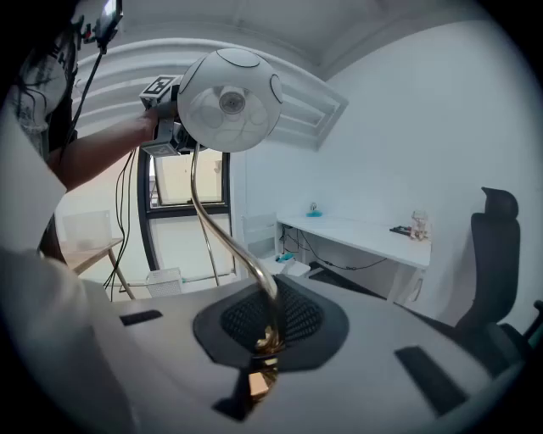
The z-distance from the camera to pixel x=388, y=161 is 31.2 inches.
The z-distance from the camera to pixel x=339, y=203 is 50.5 inches.
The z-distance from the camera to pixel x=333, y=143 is 49.1 inches.
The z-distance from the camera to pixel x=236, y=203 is 43.2 inches.
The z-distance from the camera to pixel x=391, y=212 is 32.3 inches.
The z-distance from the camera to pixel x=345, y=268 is 46.6 inches.
